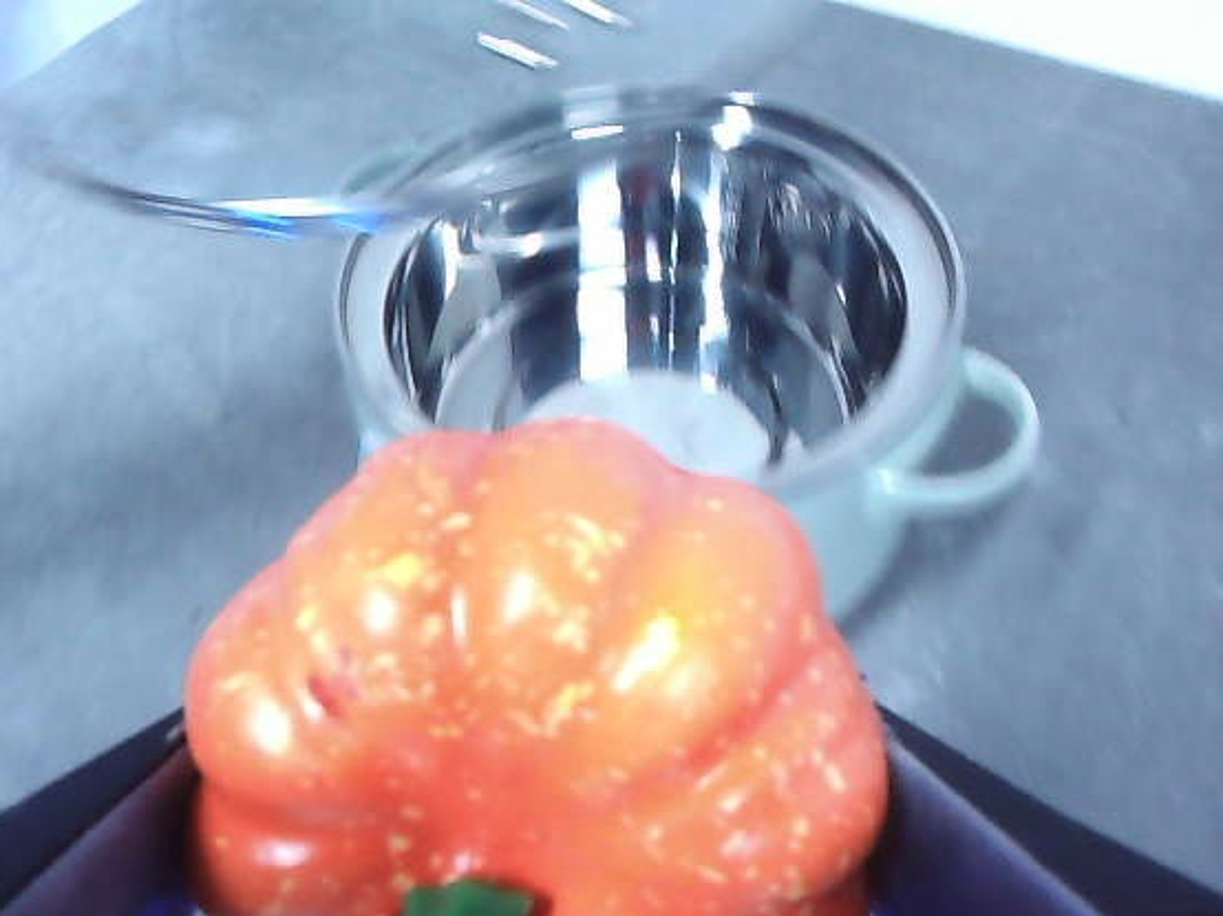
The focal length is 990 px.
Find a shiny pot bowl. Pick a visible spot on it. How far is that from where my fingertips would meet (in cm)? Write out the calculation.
Where the fingertips would meet: at (533, 718), depth ~ 13.4 cm
Shiny pot bowl: at (729, 281), depth ~ 47.4 cm
Ahead = object depth - fingertip depth = 47.4 - 13.4 = 34.0 cm
Right of the fingertips ~ 9.3 cm
Down from the fingertips ~ -14.3 cm
Total distance = sqrt(ahead**2 + right**2 + down**2) = sqrt(34.0**2 + 9.3**2 + (-14.3)**2) = 38.0 cm
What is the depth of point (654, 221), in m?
0.472
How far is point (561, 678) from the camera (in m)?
0.084
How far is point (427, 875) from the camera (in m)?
0.087
